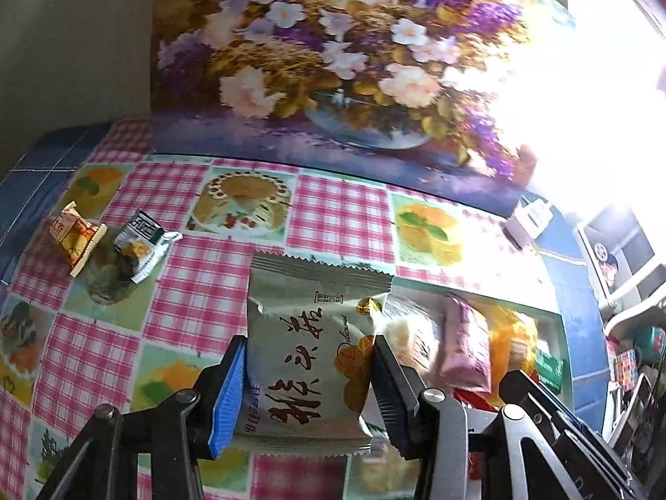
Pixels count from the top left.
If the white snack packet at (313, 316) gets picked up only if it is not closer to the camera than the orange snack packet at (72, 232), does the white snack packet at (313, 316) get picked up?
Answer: no
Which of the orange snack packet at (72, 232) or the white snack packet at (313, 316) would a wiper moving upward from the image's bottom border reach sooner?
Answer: the white snack packet
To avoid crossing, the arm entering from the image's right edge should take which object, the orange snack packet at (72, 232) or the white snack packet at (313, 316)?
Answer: the white snack packet
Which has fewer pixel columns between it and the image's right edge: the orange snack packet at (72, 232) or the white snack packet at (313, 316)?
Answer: the white snack packet
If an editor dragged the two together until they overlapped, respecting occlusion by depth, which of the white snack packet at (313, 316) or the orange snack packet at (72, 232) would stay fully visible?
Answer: the white snack packet
